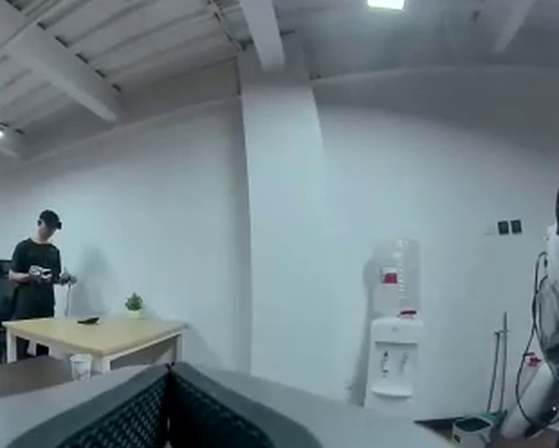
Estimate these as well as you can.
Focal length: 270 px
The distance between the lens and the point at 123,275 is 6 ft.
From the look of it, the point at 352,232 is 6 ft from the camera.
Of the point at 415,304 and the point at 343,277, the one in front from the camera's view is the point at 415,304.
The camera sees the point at 348,367 at a depth of 6 ft.
The camera depth at the point at 175,268 is 6 ft.
The distance from the point at 352,232 to the point at 348,367 is 3 ft.
